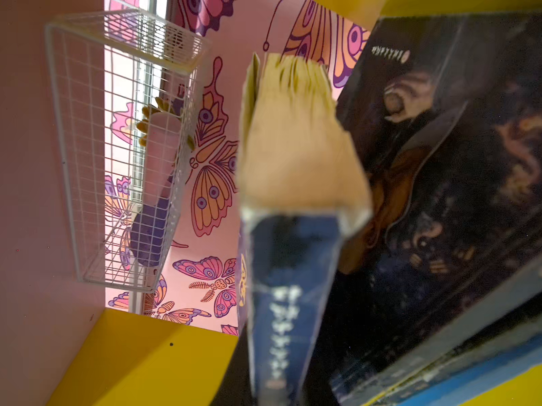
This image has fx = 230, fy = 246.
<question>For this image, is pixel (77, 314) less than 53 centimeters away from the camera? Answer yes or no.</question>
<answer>Yes.</answer>
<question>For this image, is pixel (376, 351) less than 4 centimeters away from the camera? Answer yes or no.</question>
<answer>No.</answer>
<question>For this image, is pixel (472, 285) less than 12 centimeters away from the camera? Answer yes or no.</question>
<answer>Yes.</answer>
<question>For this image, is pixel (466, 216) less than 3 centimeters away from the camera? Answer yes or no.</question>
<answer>No.</answer>
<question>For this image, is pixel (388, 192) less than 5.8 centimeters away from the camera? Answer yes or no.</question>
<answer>No.</answer>
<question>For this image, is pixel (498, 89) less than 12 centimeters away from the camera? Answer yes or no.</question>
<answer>Yes.</answer>
